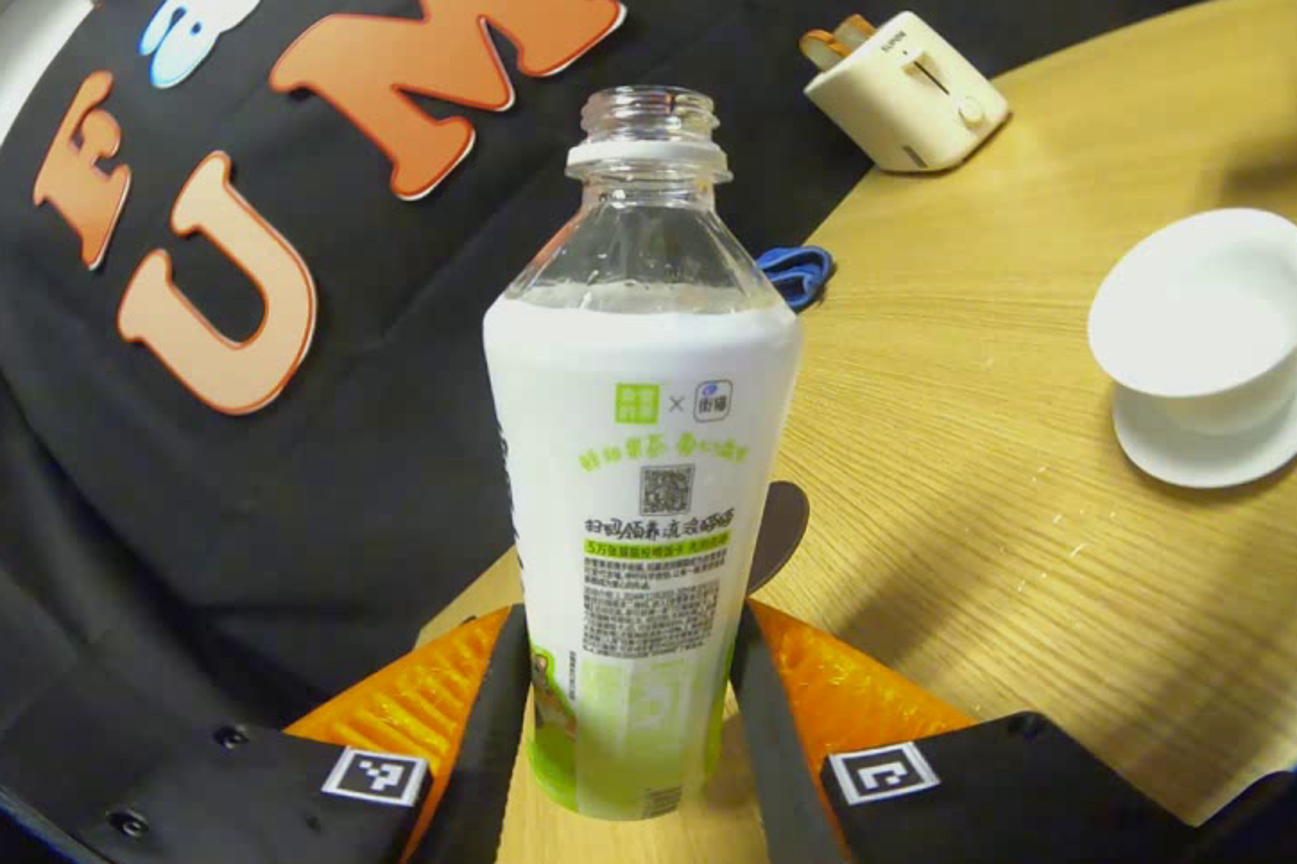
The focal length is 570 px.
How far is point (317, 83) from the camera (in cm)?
54.9
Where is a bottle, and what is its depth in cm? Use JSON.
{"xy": [642, 323], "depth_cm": 8.2}
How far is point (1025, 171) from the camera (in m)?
0.355
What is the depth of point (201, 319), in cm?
60.3
